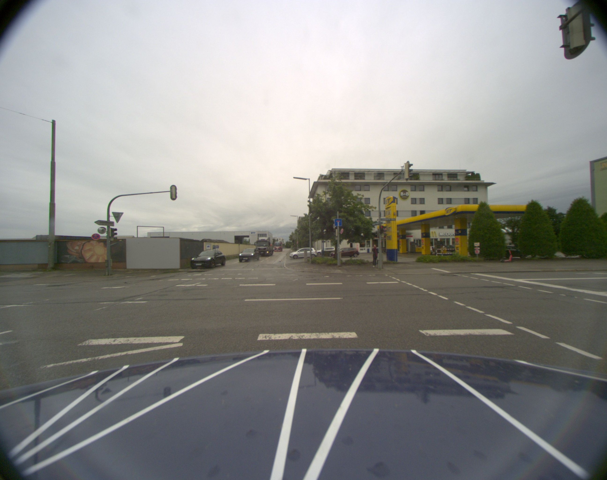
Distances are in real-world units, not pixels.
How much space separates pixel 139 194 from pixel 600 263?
3516 centimetres

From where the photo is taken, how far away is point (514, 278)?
1118cm

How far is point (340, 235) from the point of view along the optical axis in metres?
18.5

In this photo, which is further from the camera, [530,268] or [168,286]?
[530,268]

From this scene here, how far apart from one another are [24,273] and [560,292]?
99.9ft

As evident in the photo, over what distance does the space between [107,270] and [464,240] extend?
116 ft

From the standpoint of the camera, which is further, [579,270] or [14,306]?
[579,270]

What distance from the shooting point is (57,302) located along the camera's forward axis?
7.32 metres

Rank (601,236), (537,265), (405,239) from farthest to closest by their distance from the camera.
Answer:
(405,239) → (601,236) → (537,265)

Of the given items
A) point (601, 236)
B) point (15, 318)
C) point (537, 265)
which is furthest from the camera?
point (601, 236)

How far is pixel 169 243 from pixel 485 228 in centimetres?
2787

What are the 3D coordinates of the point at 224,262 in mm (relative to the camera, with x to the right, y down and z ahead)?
(-8392, 2094, 22263)

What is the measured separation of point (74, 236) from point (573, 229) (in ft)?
230

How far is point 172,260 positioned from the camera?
61.0ft

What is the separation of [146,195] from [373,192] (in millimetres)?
40810

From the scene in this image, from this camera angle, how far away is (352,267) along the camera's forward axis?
17.0 metres

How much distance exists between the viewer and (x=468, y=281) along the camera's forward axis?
1064cm

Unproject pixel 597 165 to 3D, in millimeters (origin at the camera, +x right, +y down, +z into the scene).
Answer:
(62142, -16263, 45199)

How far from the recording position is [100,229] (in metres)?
13.8

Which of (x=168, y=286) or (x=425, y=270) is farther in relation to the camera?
(x=425, y=270)

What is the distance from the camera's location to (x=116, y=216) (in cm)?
1438

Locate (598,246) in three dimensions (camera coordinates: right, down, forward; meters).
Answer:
(26.55, 0.41, 19.25)

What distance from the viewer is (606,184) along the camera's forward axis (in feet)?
144
